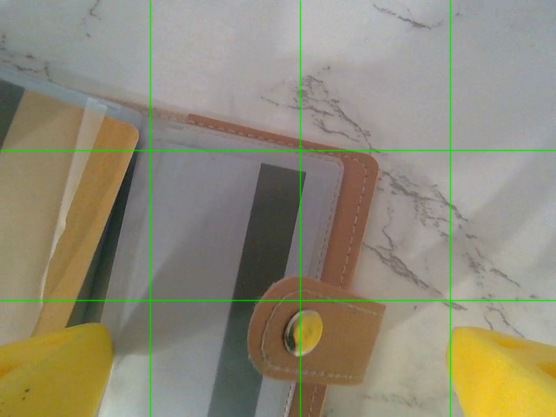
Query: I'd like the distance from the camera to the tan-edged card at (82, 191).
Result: 4 in
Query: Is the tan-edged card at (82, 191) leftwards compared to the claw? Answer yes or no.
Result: Yes
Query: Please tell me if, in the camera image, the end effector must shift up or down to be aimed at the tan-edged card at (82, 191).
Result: Up
